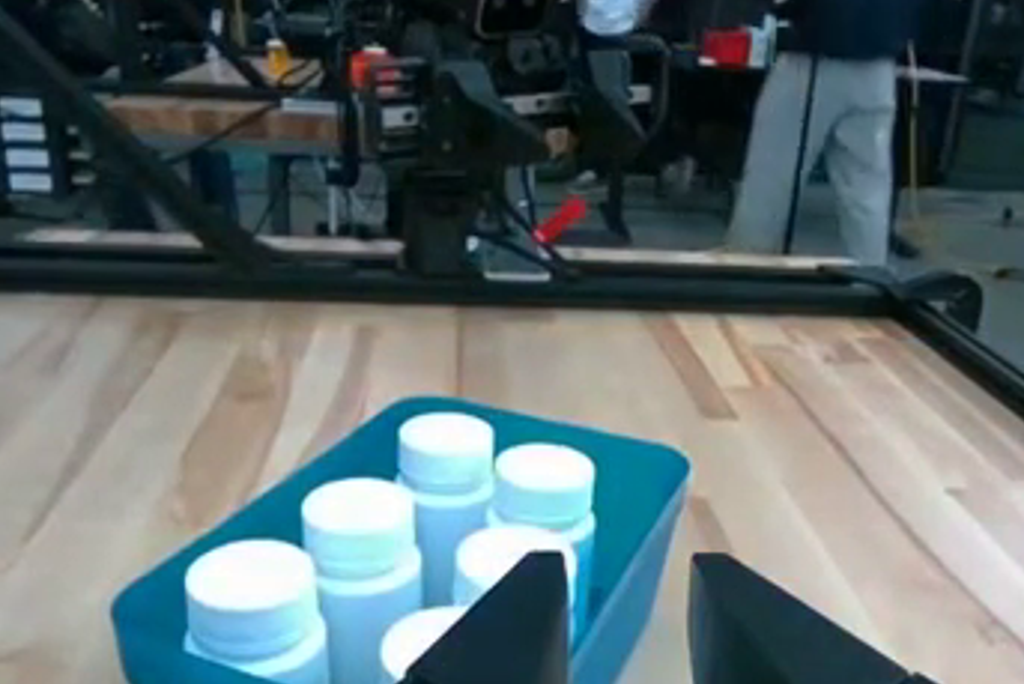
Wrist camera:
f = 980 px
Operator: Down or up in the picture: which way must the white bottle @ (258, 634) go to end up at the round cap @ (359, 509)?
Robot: up
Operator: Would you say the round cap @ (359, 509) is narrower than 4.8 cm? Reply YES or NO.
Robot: YES
